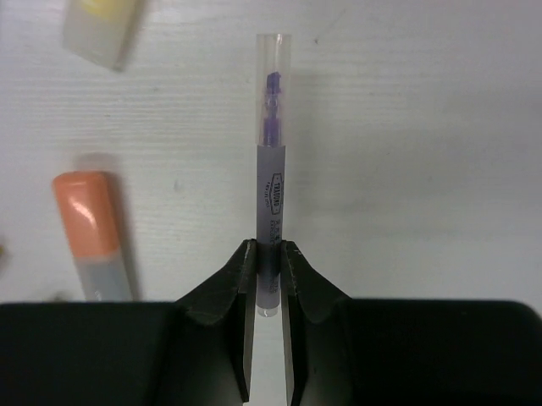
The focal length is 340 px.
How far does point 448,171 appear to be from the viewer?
0.583 ft

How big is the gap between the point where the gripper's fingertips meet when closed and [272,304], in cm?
2.6

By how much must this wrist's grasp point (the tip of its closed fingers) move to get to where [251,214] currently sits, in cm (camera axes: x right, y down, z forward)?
(-0.9, -1.4, 3.1)

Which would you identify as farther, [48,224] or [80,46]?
[48,224]

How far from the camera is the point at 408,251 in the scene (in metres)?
0.193

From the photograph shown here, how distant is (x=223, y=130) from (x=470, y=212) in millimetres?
144

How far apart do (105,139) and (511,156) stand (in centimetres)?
21.0

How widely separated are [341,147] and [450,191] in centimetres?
6.7

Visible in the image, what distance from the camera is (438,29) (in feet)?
0.502

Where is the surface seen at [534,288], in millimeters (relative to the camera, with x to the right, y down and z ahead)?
(167, 54, 207)

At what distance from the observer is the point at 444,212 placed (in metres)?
0.186

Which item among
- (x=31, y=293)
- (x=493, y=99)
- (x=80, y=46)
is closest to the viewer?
(x=80, y=46)

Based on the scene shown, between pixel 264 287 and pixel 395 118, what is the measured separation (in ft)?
0.343

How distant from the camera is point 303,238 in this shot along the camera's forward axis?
187mm

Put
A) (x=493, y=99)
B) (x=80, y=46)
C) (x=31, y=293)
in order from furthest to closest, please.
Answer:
(x=31, y=293), (x=493, y=99), (x=80, y=46)

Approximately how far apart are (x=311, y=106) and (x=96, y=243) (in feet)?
0.409

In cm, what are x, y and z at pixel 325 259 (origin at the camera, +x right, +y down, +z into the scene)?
(3.3, 3.3, 19.2)

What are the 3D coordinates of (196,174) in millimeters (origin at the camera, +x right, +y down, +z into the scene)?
(-37, -14, 171)

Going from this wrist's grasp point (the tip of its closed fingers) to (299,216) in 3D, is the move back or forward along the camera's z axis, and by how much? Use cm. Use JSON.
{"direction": "forward", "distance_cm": 3.3}

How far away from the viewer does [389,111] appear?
16.5 centimetres

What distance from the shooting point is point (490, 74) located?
16.1 centimetres

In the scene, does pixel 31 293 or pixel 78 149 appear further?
pixel 31 293

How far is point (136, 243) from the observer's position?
0.182 meters

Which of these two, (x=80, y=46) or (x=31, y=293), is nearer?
(x=80, y=46)

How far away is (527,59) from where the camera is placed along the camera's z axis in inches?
6.29

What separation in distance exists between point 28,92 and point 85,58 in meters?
0.033

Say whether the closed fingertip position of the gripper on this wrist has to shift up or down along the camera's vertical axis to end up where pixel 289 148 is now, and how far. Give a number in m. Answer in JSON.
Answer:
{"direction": "up", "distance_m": 0.048}
